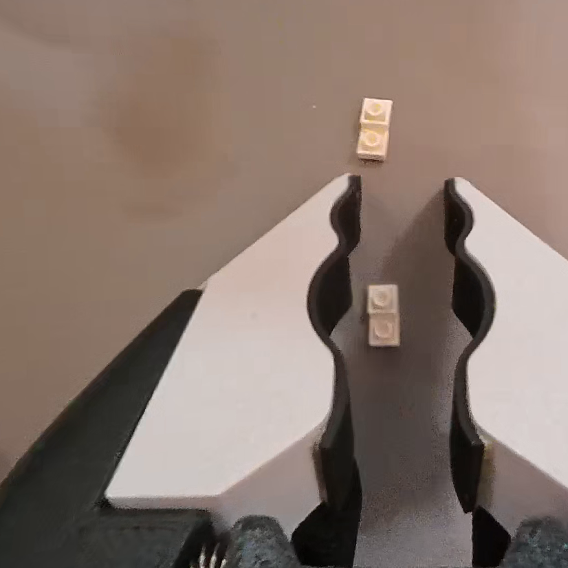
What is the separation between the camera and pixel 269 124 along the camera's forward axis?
16.4 cm

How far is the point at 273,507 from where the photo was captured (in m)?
0.073

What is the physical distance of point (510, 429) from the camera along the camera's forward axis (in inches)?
2.71

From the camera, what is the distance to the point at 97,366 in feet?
0.603

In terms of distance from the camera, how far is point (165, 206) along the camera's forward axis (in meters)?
0.175

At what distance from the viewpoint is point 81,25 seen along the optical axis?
0.595 ft

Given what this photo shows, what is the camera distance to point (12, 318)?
7.57 inches
